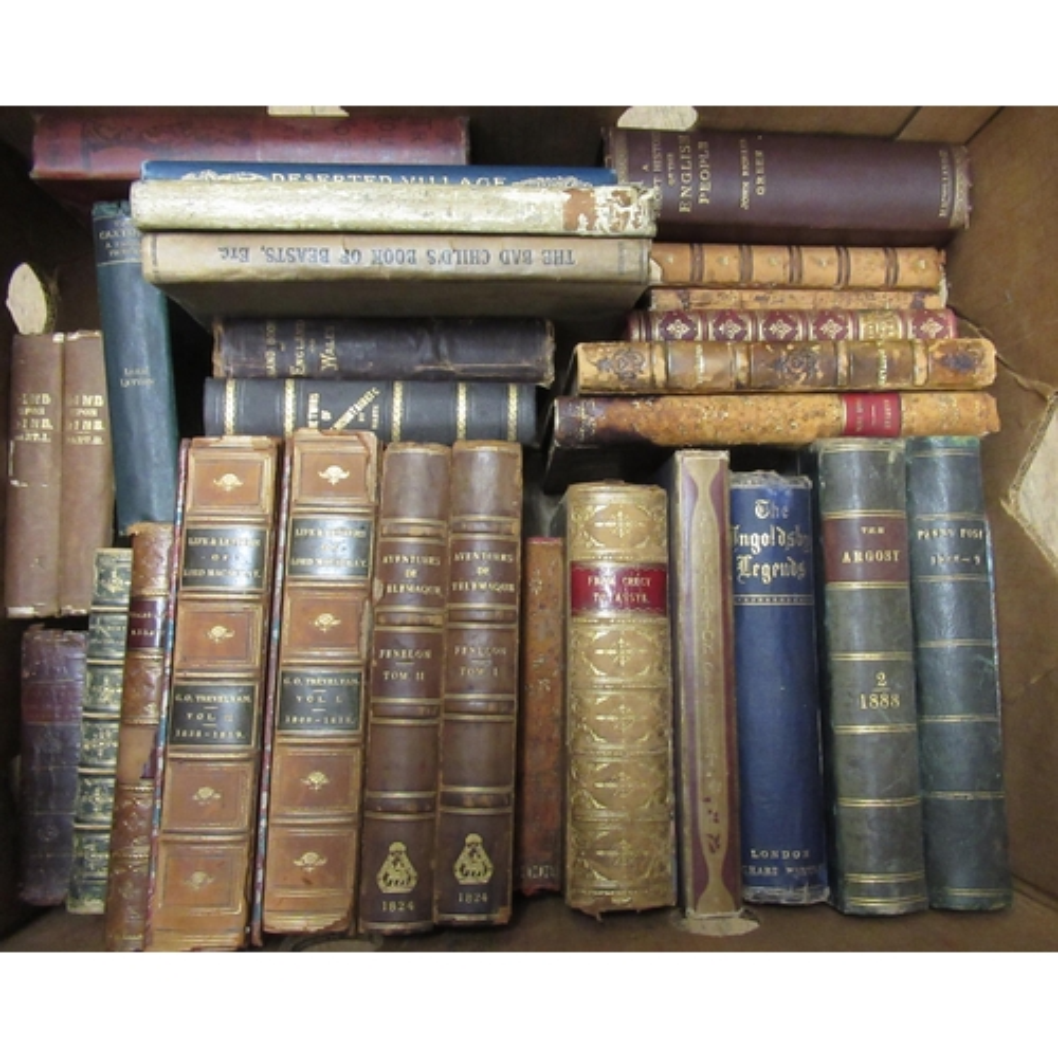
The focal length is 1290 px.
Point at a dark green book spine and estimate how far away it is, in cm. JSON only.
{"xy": [870, 680], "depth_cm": 57.4}
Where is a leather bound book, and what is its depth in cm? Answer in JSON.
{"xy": [214, 697], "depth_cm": 55.7}
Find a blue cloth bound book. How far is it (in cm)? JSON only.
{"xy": [381, 172], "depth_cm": 57.4}
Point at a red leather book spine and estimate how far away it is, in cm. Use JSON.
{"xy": [481, 686], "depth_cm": 56.7}
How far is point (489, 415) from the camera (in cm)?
60.7
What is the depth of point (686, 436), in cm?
58.9
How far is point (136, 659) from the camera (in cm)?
57.3
